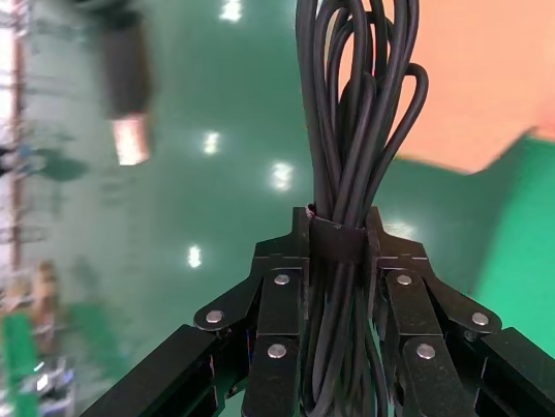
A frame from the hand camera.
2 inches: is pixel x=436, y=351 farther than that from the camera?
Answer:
Yes
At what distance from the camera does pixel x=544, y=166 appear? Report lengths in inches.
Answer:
13.6
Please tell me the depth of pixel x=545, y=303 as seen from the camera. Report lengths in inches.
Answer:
13.8
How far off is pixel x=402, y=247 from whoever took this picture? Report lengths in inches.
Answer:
5.4
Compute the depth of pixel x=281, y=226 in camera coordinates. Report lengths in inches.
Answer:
24.9
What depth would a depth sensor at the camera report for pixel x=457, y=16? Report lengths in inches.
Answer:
15.6
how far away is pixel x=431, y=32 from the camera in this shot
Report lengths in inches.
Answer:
16.5
